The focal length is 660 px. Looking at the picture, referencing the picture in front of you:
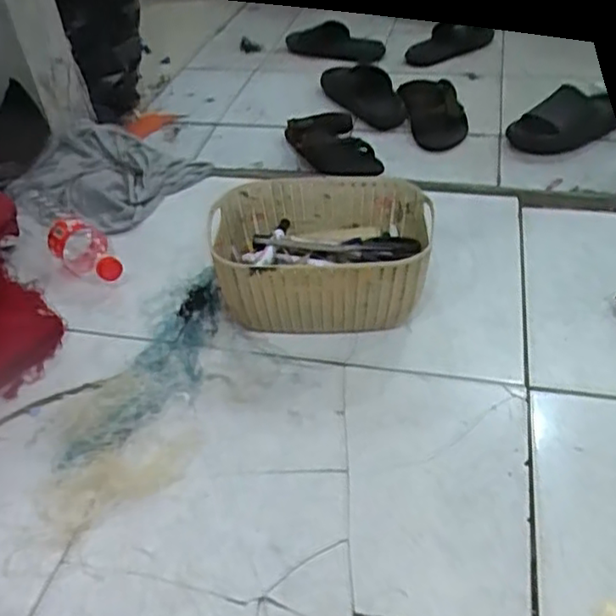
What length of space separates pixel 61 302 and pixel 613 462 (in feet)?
2.16

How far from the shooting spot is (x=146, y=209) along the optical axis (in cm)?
100.1

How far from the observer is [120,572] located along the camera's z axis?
56.9 centimetres

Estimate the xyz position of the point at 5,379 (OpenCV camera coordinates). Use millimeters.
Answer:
(-341, 81, 743)

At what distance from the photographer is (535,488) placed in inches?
23.63

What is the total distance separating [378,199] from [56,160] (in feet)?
1.75

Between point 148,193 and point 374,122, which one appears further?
point 374,122

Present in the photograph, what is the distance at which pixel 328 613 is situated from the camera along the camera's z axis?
539mm

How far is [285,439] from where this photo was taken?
660 mm

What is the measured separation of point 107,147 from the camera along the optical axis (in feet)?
3.50

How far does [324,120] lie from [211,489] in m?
0.83

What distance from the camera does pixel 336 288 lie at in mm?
703

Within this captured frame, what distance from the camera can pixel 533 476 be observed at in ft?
2.00

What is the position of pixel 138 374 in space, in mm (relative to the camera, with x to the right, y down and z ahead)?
(-182, 72, 707)

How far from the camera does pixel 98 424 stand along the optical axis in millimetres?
661

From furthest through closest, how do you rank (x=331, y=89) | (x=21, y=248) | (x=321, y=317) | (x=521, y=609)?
(x=331, y=89) → (x=21, y=248) → (x=321, y=317) → (x=521, y=609)

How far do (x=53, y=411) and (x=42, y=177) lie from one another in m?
0.49

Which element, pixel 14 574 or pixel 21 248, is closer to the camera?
pixel 14 574

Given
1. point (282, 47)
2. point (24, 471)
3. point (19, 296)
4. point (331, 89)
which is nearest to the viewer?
point (24, 471)

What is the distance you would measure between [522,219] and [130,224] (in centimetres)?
56.1

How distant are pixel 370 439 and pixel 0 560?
0.36m

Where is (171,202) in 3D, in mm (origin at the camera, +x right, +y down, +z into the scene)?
(-214, -166, 1035)

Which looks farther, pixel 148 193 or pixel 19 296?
pixel 148 193
